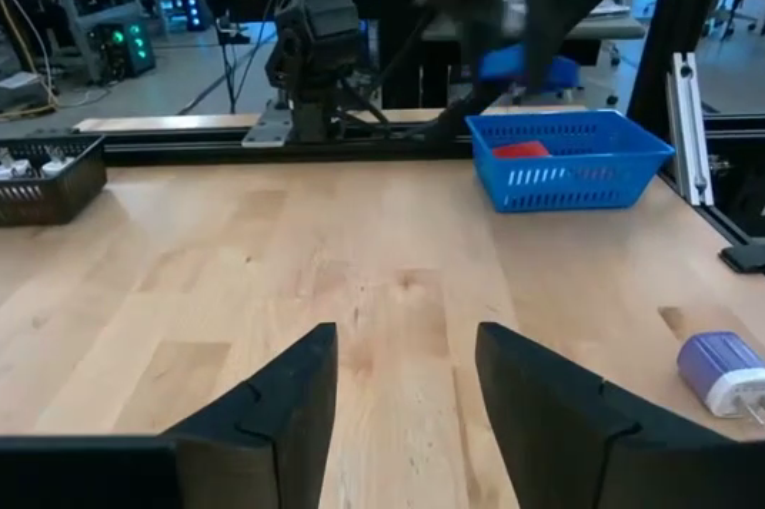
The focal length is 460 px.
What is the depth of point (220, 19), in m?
0.94
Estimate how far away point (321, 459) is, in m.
0.09
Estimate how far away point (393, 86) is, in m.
0.81
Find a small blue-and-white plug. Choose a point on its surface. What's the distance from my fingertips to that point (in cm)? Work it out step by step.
Where the fingertips would meet: at (404, 338), depth ≈ 11.0 cm
Small blue-and-white plug: at (728, 374), depth ≈ 22.6 cm
Forward = object depth - fingertip depth = 22.6 - 11.0 = 11.6 cm
Right of the fingertips ≈ 17.1 cm
Down from the fingertips ≈ 3.9 cm
Total distance = √(forward² + right² + down²) = √(11.6² + 17.1² + 3.9²) = 21.0 cm
